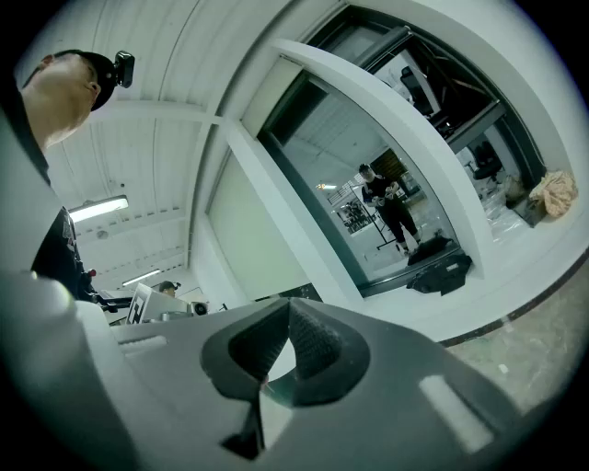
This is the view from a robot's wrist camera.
Point column 367, row 300 appears at a camera distance of 35.5 inches.
Point column 256, row 129 has a depth from the camera of 41.9 inches.
In this image, the depth of point column 252, row 203 is roughly 57.2 inches.
The photo places point column 259, row 110 at a depth of 39.0 inches.
The camera depth at point column 309, row 224 is 37.6 inches.
The distance between the lens and point column 296, row 178 is 51.3 inches.
Along the camera's viewing axis, point column 190, row 178 is 61.7 inches out.
